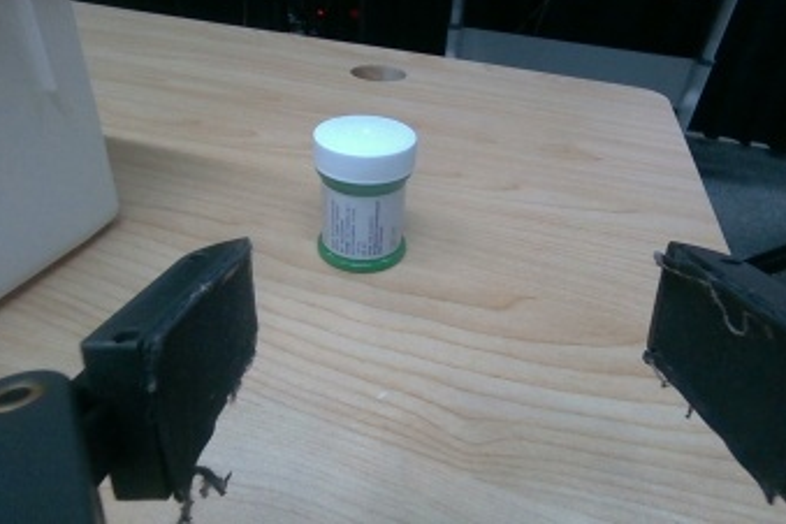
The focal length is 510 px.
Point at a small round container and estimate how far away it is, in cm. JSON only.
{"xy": [365, 144], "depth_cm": 19.4}
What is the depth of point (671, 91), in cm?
107.4
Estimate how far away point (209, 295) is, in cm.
7.6
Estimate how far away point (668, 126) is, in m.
0.397
